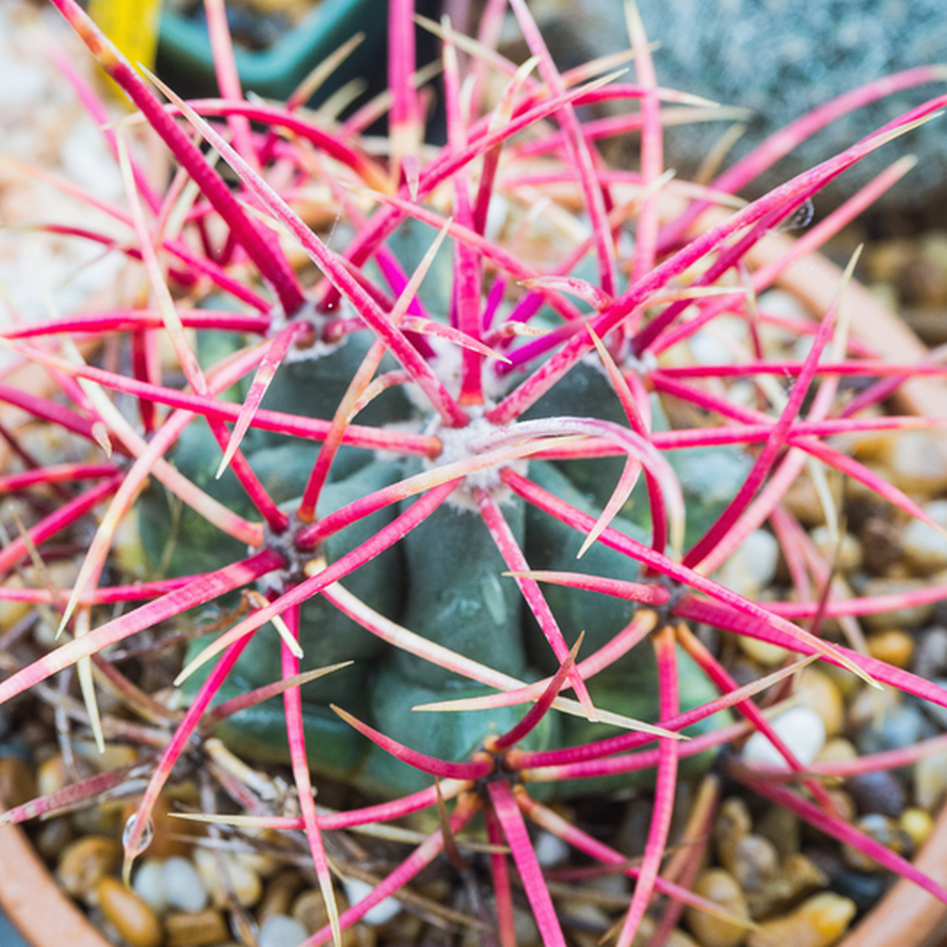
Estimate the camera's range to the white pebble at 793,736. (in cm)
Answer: It's roughly 17.8 cm from the lens.
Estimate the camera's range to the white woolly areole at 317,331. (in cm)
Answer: It's roughly 14.7 cm from the lens.
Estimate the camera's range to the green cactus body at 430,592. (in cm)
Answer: It's roughly 14.3 cm from the lens.
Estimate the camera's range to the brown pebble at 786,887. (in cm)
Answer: It's roughly 17.0 cm from the lens.
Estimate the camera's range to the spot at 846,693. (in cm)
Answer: It's roughly 18.8 cm from the lens.
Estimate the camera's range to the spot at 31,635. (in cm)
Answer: It's roughly 18.3 cm from the lens.
